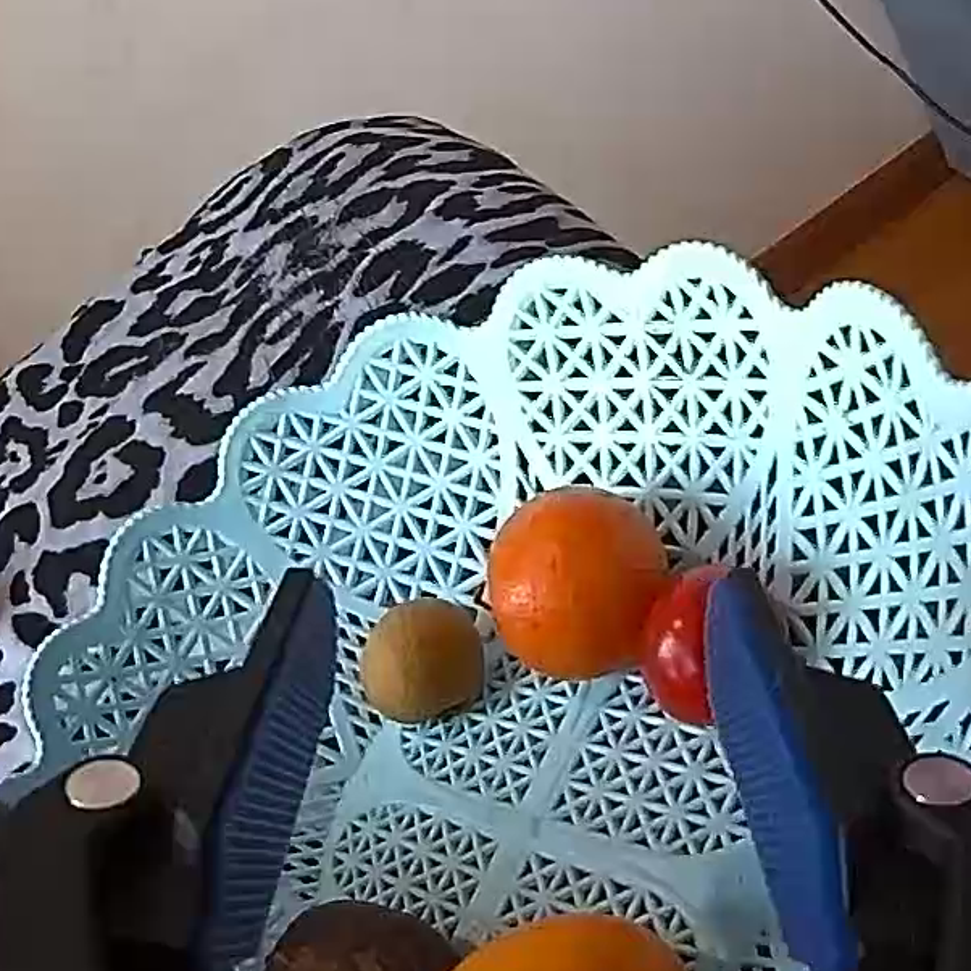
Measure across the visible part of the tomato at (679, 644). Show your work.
Actual span ~ 2.7 cm
Opposite edges: (672, 715), (687, 570)
Apparent span = sqrt((687 - 672)**2 + (715 - 570)**2) = 146 px
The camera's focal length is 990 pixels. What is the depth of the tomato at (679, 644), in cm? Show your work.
Distance from the camera = focal length * actual span / apparent span = 990 * 2.7 / 146 = 18.3 cm
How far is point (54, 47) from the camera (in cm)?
104.6
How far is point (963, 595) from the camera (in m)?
0.14
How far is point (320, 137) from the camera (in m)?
0.56
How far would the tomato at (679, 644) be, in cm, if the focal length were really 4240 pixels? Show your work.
Distance from the camera = focal length * actual span / apparent span = 4240 * 2.7 / 146 = 78.4 cm
